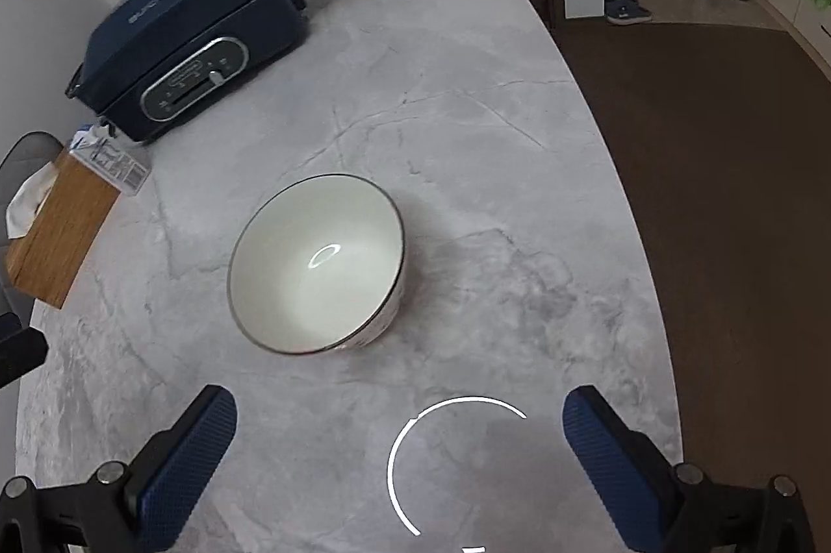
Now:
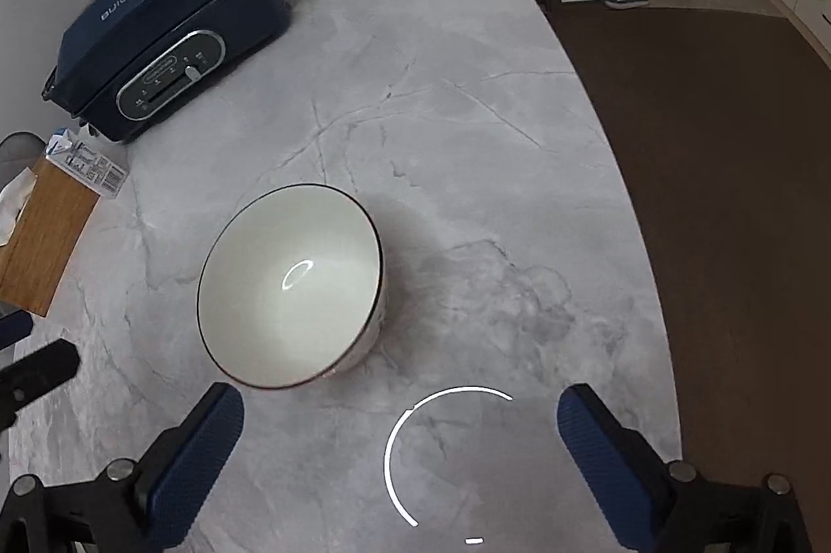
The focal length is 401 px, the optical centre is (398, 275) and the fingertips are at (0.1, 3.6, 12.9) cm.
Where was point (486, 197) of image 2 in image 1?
[495, 192]
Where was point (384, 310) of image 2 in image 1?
[404, 287]
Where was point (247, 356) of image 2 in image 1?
[276, 324]
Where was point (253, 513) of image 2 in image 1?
[270, 487]
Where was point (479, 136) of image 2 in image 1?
[489, 138]
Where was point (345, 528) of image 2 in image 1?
[361, 499]
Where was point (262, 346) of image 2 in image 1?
[290, 317]
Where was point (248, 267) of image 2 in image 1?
[278, 248]
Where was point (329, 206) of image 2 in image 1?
[356, 194]
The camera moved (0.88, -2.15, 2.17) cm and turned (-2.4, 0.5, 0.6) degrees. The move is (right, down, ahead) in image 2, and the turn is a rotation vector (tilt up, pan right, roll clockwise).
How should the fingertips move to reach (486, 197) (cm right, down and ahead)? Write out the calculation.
Match in image 1: (495, 192)
Lens distortion: too large to triangulate
Estimated depth ≈ 25.8 cm
Right of the camera ≈ 5.8 cm
Down from the camera ≈ -5.1 cm
From the fingertips = (right, down, depth) - fingertips = (5.8, -5.1, 25.8) - (0.1, 3.6, 12.9) = (5.7, -8.7, 12.9) cm
Between the fingers? no
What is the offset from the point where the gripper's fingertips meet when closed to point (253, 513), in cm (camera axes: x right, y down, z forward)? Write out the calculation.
Match in image 1: (270, 487)
Lens distortion: too large to triangulate
Estimated depth ≈ 22.1 cm
Right of the camera ≈ -9.7 cm
Down from the camera ≈ 16.0 cm
From the fingertips = (right, down, depth) - fingertips = (-9.7, 16.0, 22.1) - (0.1, 3.6, 12.9) = (-9.8, 12.4, 9.2) cm
Between the fingers? no
